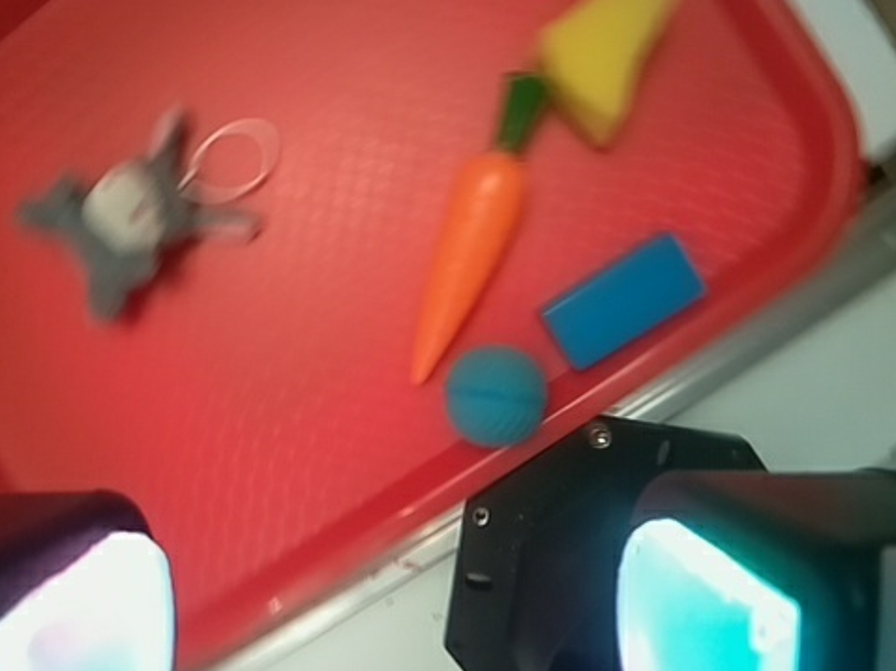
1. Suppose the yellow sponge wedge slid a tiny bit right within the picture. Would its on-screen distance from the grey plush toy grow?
Yes
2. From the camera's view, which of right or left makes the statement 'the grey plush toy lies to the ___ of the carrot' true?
Left
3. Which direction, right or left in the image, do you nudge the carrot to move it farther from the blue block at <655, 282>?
Left
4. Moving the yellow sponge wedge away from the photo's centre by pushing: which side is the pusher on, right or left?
Left
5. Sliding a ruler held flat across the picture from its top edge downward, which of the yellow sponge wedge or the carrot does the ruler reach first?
The yellow sponge wedge
